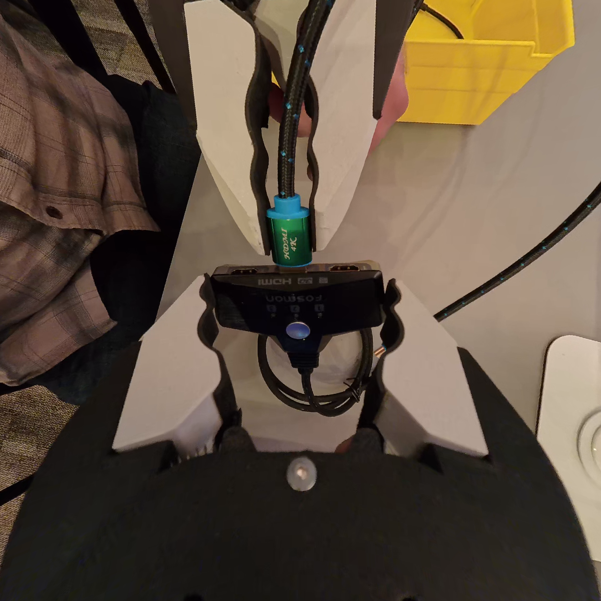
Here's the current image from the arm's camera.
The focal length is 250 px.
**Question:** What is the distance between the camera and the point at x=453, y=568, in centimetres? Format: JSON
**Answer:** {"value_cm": 3.9}

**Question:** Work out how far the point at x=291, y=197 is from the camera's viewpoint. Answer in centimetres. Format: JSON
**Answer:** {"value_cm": 10.6}

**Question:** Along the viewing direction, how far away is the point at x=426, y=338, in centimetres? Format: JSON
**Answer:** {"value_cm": 8.9}

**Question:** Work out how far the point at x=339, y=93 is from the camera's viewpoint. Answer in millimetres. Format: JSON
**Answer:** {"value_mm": 94}

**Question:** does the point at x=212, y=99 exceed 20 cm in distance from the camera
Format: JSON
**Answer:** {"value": false}

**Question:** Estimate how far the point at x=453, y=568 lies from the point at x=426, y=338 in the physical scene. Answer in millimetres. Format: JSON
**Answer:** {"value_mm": 61}

